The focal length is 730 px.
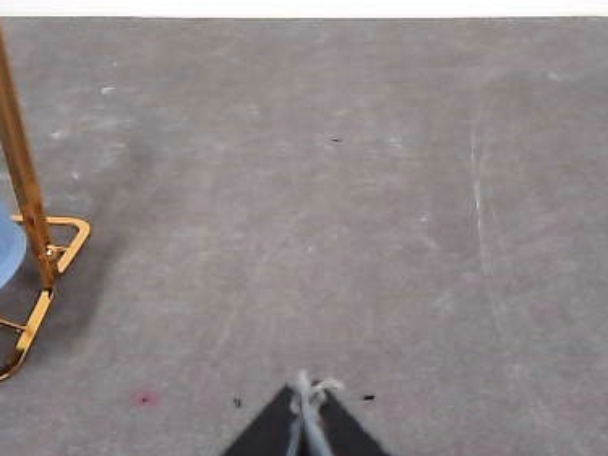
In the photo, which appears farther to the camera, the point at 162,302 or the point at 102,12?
the point at 102,12

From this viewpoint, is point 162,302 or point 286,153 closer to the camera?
point 162,302

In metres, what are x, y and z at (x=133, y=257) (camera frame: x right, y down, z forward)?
(-0.086, 0.015, 0.371)

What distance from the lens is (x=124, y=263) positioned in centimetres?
36.7

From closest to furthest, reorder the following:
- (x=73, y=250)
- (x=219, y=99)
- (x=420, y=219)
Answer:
(x=73, y=250) → (x=420, y=219) → (x=219, y=99)

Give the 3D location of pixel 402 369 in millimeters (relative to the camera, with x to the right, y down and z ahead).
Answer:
(42, 59, 304)

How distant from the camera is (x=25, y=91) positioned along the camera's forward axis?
553mm

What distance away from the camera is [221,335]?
0.32m

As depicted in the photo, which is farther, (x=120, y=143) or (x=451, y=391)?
(x=120, y=143)

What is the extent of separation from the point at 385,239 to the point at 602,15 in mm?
479

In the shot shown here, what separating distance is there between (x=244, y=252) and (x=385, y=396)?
0.397 ft

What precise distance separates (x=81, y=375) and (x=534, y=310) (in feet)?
0.67

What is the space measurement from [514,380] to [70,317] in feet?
0.64

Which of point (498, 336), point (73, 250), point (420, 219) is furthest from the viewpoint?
point (420, 219)

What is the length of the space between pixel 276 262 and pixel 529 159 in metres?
0.20

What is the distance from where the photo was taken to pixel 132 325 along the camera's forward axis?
0.33 meters

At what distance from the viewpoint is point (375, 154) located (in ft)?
1.55

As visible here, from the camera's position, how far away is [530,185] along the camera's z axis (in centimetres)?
44.1

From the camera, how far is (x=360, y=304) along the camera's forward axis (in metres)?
0.34

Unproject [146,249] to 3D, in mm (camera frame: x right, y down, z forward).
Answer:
(-81, 11, 377)

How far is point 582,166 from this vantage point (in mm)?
462

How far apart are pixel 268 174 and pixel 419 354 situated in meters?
0.18

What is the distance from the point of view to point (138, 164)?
1.502 feet
